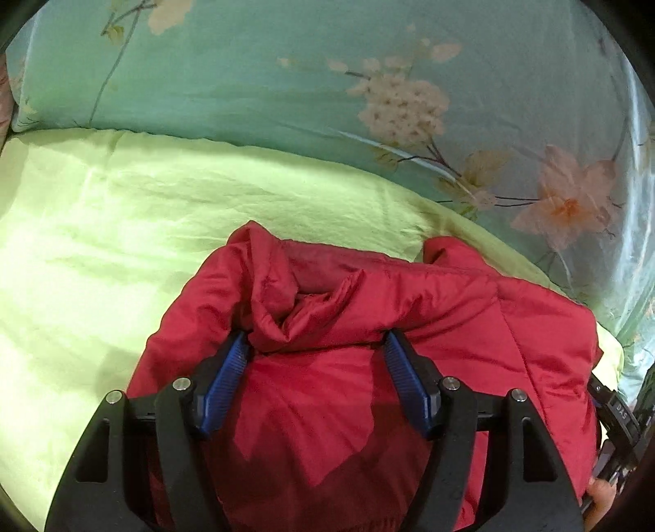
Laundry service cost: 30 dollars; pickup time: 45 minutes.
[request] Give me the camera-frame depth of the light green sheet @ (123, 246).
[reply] Roughly 117mm.
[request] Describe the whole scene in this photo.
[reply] A black gripper with blue pads is at a bunched-up red padded item. Behind it lies plain light green fabric, and beyond that is a shiny teal fabric printed with pale flowers and thin branches.
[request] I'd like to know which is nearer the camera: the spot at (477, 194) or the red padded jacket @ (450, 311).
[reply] The red padded jacket @ (450, 311).
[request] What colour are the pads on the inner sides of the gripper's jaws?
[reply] The pads are blue.
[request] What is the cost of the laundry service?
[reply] The laundry service costs 30 dollars.
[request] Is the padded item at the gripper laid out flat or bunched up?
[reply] It is bunched up.
